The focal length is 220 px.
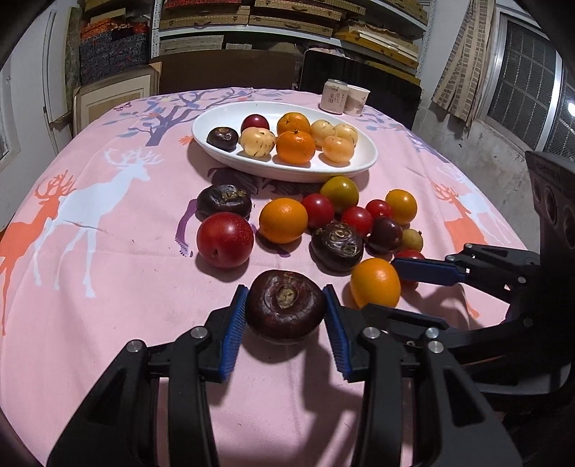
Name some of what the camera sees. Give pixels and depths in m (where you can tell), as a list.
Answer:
- table (108,287): 0.120 m
- white oval dish (284,169): 0.192 m
- red plum (225,240): 0.134 m
- dark purple-brown water chestnut (286,305)
- smooth orange fruit (376,283): 0.131 m

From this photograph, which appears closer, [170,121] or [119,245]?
[119,245]

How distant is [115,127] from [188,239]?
0.37 meters

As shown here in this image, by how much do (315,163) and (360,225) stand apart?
0.12 metres

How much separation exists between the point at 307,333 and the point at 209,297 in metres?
0.07

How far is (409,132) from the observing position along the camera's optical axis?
1.649 feet

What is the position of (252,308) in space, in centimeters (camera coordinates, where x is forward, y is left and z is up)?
(10.6, 1.6, -3.6)

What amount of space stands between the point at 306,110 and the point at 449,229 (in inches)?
12.46

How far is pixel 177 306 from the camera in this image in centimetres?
12.7

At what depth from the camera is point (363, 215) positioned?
0.604ft

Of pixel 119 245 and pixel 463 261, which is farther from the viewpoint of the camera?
pixel 119 245

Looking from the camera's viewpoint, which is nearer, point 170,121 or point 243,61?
point 170,121

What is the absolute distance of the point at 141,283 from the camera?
13.0cm

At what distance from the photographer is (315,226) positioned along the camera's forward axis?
186 mm

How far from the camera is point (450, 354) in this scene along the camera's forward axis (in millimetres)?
56

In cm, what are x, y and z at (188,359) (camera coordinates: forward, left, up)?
(6.1, 3.2, -4.1)

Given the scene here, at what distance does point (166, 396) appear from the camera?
87 mm

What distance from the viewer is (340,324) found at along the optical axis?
0.283ft
